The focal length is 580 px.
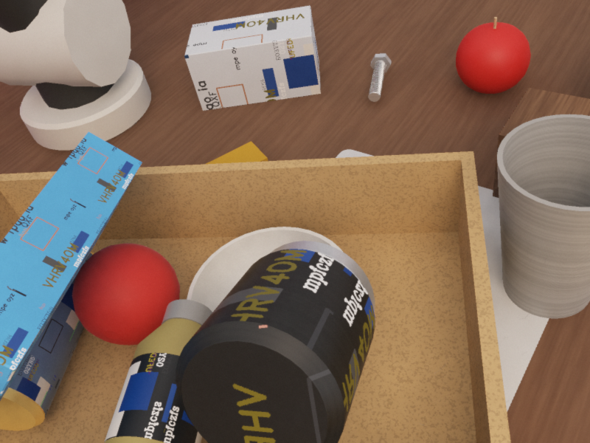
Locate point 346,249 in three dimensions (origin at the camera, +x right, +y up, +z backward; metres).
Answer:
(0.040, -0.022, -0.450)

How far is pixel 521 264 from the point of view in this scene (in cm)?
35.7

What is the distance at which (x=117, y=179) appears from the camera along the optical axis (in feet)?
1.194

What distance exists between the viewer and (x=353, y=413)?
358 millimetres

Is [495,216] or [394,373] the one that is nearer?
[394,373]

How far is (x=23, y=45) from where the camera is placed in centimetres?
54.5

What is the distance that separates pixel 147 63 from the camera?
0.722m

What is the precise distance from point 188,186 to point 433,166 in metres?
0.182

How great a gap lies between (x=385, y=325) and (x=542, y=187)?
138mm

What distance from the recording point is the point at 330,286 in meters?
0.280

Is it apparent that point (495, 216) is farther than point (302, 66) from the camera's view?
No

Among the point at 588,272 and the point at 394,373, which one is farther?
the point at 394,373

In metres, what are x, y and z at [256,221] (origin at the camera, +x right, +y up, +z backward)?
(-0.031, 0.000, -0.464)

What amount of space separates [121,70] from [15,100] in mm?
190

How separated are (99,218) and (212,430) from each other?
0.471 feet

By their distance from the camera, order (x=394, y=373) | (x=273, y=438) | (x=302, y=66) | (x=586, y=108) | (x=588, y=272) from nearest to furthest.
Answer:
(x=273, y=438), (x=588, y=272), (x=394, y=373), (x=586, y=108), (x=302, y=66)

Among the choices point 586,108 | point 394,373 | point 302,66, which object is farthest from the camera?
point 302,66

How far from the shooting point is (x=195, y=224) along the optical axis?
0.476 metres

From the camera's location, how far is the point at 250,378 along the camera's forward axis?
0.244m

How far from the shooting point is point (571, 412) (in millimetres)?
340

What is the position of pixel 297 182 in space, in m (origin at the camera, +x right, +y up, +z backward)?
(0.002, 0.028, -0.427)

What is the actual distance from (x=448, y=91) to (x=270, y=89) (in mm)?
180

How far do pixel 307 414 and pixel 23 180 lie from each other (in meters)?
0.333
